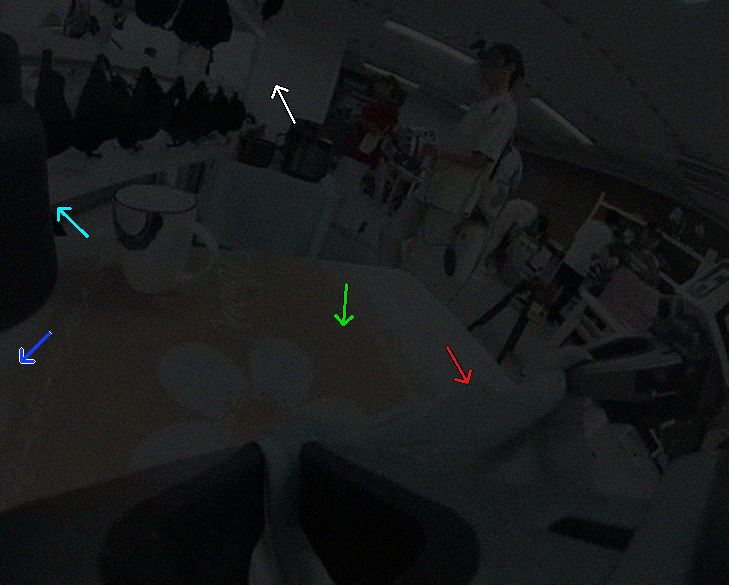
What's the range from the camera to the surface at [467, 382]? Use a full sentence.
The estimated depth of the surface at [467, 382] from the camera is 349 millimetres.
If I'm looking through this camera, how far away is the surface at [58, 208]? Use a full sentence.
Seen from the camera, the surface at [58, 208] lies at a depth of 923 millimetres.
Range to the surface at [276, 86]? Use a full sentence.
The z-distance from the camera to the surface at [276, 86] is 4351 millimetres.
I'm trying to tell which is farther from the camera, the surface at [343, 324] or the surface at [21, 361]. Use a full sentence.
Depth comparison of the surface at [343, 324] and the surface at [21, 361]: the farther is the surface at [343, 324].
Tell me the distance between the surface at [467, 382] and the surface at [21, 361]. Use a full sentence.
Between the surface at [467, 382] and the surface at [21, 361], the distance is 440 millimetres.
